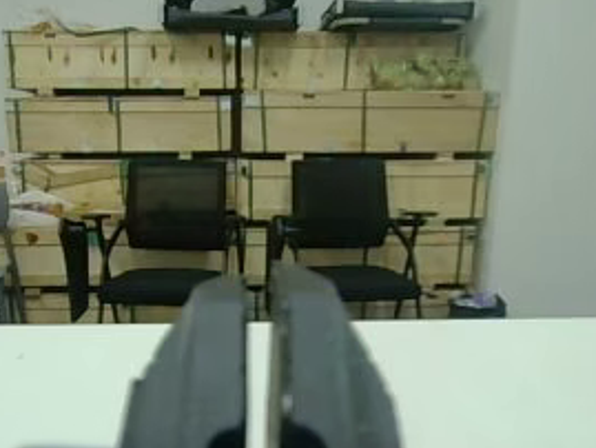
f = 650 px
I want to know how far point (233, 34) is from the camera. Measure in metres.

3.23

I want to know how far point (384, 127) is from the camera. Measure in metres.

3.45

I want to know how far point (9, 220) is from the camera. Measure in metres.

2.68

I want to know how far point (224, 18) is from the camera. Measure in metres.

3.18

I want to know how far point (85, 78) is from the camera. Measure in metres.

3.09

